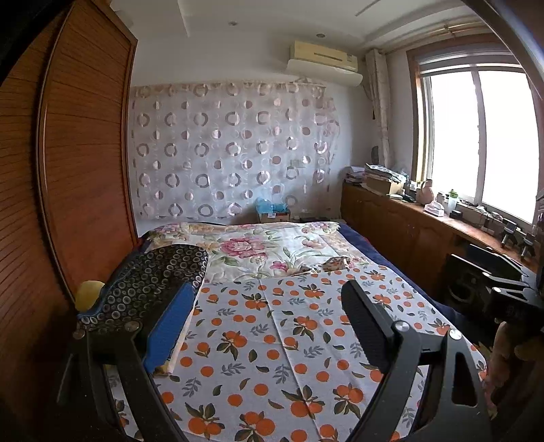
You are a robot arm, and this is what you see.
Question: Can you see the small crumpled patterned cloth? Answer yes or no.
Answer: yes

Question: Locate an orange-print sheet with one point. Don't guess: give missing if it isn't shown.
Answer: 272,340

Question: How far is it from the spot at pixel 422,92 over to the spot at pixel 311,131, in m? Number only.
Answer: 1.38

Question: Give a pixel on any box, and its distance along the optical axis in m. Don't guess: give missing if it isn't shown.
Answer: 272,212, 2.11 metres

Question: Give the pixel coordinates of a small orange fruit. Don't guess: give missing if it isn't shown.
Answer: missing

